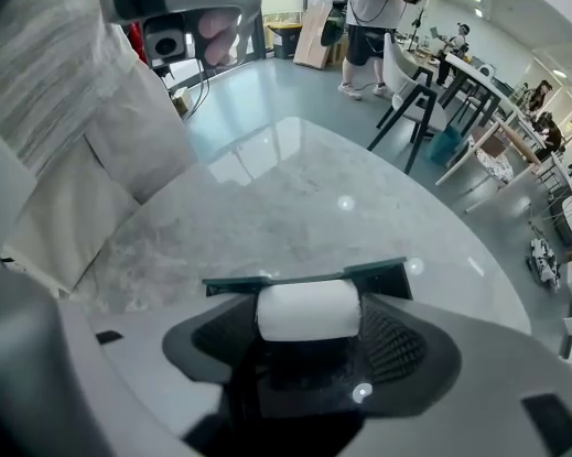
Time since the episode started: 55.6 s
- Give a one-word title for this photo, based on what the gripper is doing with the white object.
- Grasping
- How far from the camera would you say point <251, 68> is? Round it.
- 74 inches
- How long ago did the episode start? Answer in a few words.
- 55.6 seconds ago
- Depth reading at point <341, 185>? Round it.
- 8 inches
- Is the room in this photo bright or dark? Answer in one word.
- Bright
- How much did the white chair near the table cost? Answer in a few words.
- Can't tell from the photo.
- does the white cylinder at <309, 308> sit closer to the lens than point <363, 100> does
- Yep
